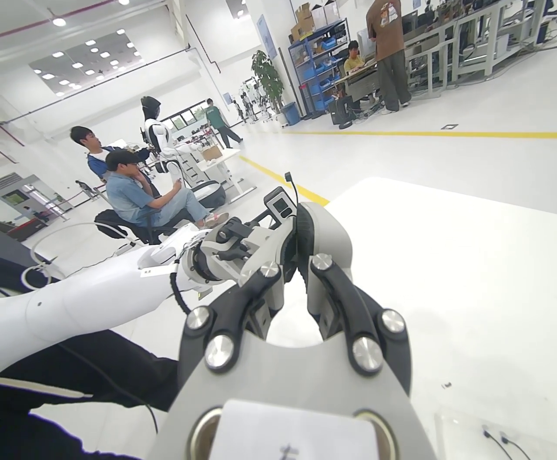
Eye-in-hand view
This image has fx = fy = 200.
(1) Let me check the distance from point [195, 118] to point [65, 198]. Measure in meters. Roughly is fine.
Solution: 3.72 m.
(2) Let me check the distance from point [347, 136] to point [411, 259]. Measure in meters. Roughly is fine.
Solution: 3.13 m.
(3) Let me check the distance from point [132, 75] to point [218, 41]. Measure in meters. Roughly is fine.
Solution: 2.40 m.
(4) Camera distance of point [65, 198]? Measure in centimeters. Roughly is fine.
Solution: 471 cm.
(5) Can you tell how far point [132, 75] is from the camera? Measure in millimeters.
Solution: 4886 mm.
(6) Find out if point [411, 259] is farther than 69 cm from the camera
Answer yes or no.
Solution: No.
